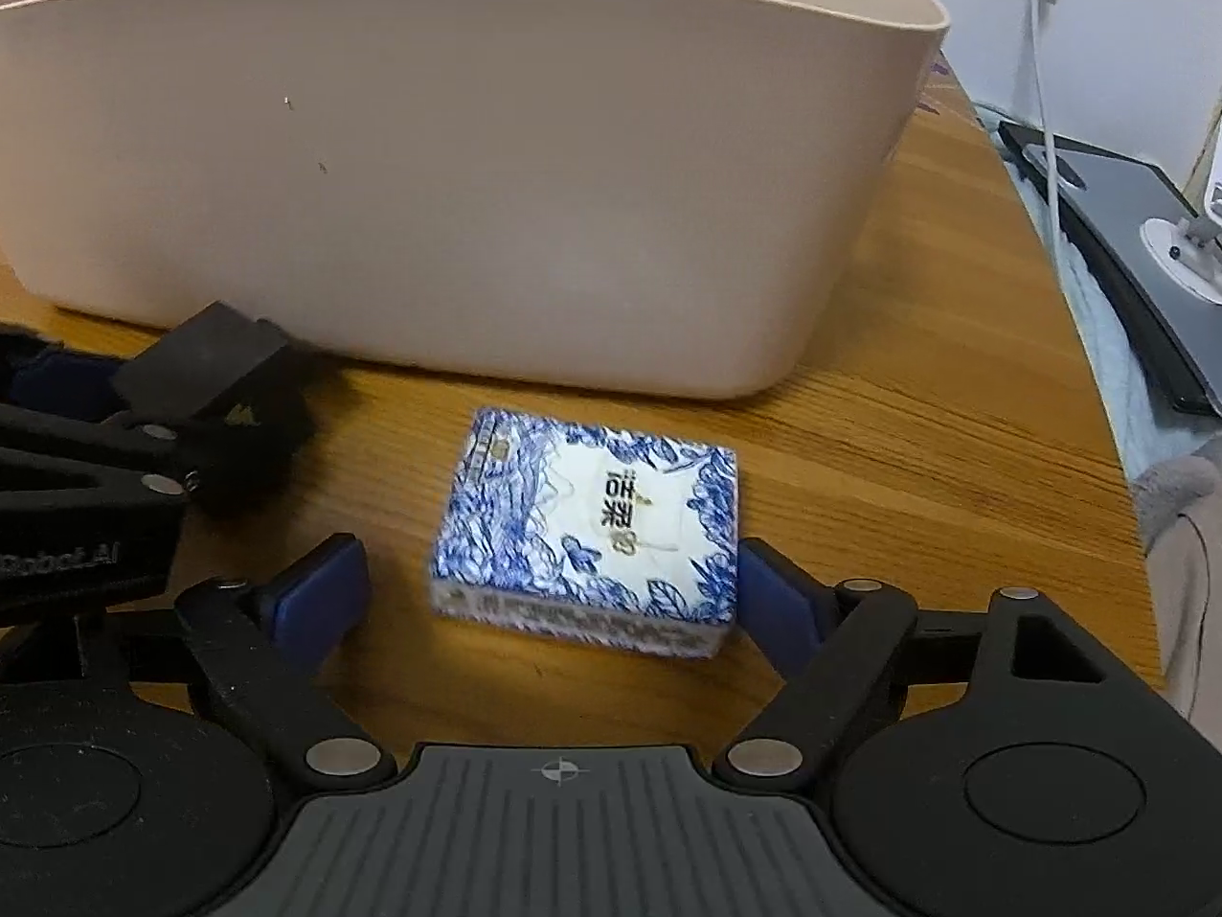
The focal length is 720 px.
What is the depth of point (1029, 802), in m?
0.044
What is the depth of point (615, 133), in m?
0.129
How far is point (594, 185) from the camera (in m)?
0.139
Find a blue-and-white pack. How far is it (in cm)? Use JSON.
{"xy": [592, 525], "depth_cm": 14.7}
